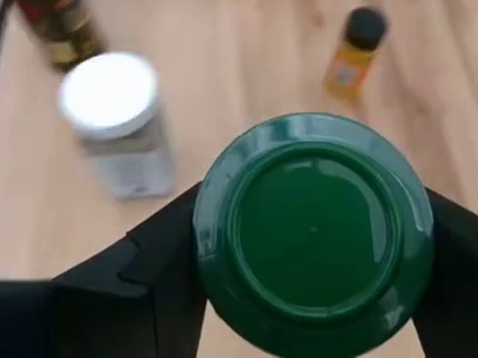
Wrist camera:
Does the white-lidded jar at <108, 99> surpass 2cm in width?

Yep.

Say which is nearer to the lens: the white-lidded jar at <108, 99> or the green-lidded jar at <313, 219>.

The green-lidded jar.

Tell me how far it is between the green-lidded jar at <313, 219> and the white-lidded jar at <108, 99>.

166mm.

